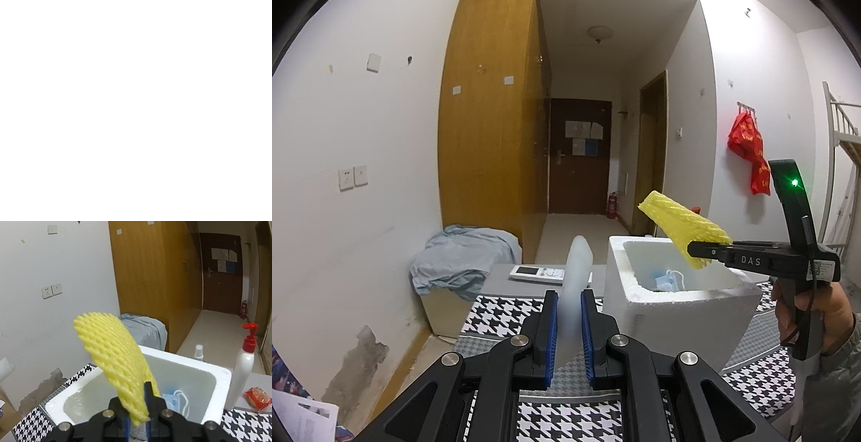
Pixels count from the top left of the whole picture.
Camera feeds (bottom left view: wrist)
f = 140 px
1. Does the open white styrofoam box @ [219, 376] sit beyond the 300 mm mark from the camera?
No
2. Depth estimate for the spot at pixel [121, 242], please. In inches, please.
51.2 in
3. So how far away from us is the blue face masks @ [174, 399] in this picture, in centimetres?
19.5 cm
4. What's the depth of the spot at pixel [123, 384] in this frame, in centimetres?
8.1 cm
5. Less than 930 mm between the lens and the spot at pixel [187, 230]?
No
